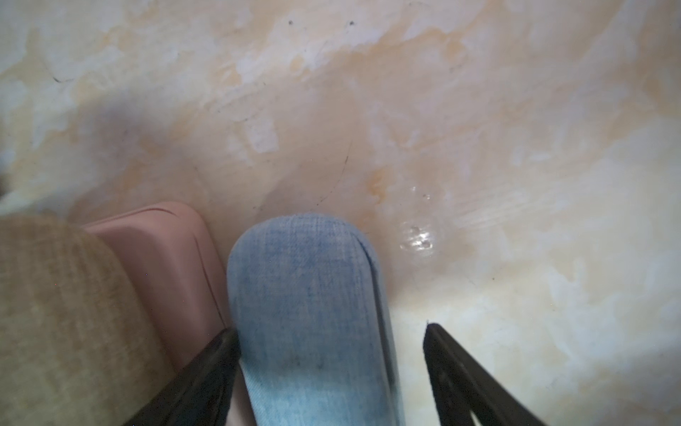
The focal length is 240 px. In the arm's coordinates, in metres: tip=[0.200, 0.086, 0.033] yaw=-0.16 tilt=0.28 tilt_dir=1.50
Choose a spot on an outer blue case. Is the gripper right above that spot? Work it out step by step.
Outer blue case: pixel (305, 294)
Where the gripper would land: (335, 344)
Offset right in the picture ≈ -0.012 m
Offset up in the picture ≈ 0.021 m
Picture right, in the arm's axes = (cos(yaw), sin(yaw)) = (cos(-0.16), sin(-0.16)) = (0.987, -0.159)
Picture up, in the arm's axes = (-sin(yaw), cos(yaw)) = (0.159, 0.987)
Move = offset right * picture right + offset up * picture up = -0.012 * (0.987, -0.159) + 0.021 * (0.159, 0.987) = (-0.009, 0.023) m
Target = tip + move = (0.200, 0.086) + (-0.009, 0.023) = (0.191, 0.109) m
Distance to move = sqrt((-0.009)^2 + 0.023^2) = 0.025 m
Lined up (within 0.02 m)? 0.025 >= 0.02, so no
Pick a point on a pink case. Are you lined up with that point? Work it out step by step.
Pink case: pixel (165, 258)
Where the gripper would land: (335, 344)
Offset right in the picture ≈ -0.063 m
Offset up in the picture ≈ 0.034 m
Picture right, in the arm's axes = (cos(yaw), sin(yaw)) = (cos(-0.16), sin(-0.16)) = (0.987, -0.159)
Picture up, in the arm's axes = (-sin(yaw), cos(yaw)) = (0.159, 0.987)
Move = offset right * picture right + offset up * picture up = -0.063 * (0.987, -0.159) + 0.034 * (0.159, 0.987) = (-0.057, 0.044) m
Target = tip + move = (0.200, 0.086) + (-0.057, 0.044) = (0.143, 0.130) m
Distance to move = sqrt((-0.057)^2 + 0.044^2) = 0.072 m
Lined up (within 0.02 m)? 0.072 >= 0.02, so no
